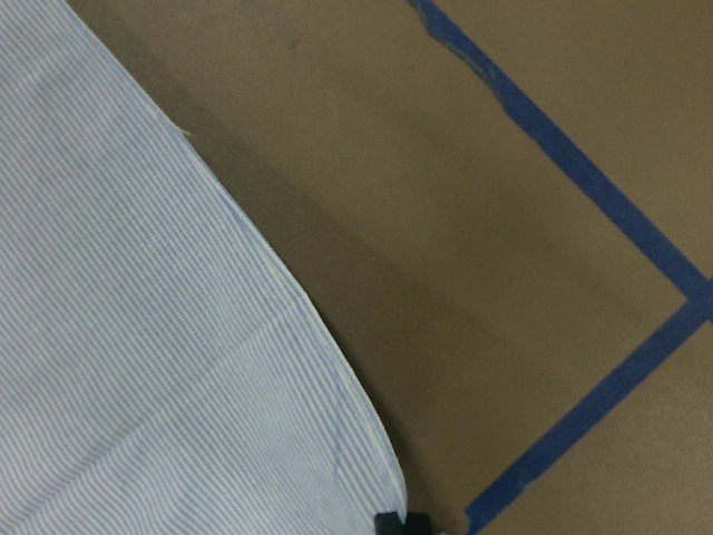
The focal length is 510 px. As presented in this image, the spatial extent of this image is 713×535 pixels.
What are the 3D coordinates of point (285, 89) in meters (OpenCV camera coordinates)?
(-0.028, -0.067, 0.197)

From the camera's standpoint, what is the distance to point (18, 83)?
0.202 meters

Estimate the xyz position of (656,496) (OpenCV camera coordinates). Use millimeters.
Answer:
(110, 85, 188)

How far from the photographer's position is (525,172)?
0.192 m

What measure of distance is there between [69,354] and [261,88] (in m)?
0.127

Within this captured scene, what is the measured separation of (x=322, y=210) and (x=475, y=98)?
71 millimetres

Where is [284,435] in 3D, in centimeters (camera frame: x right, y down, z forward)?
(-2.6, 6.1, 18.6)

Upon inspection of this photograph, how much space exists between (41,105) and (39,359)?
100mm

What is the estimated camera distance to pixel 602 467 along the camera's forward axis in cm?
18.9

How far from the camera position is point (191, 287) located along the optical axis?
197 mm

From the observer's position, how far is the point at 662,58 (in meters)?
0.189

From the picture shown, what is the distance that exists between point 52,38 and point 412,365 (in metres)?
0.189

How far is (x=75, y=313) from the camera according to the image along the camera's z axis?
0.658 feet

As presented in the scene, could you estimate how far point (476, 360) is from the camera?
19.3 centimetres

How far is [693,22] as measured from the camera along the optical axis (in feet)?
0.619

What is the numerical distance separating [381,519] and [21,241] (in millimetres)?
171

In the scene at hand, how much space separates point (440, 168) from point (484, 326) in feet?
0.201

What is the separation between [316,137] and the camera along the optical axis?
0.197 metres
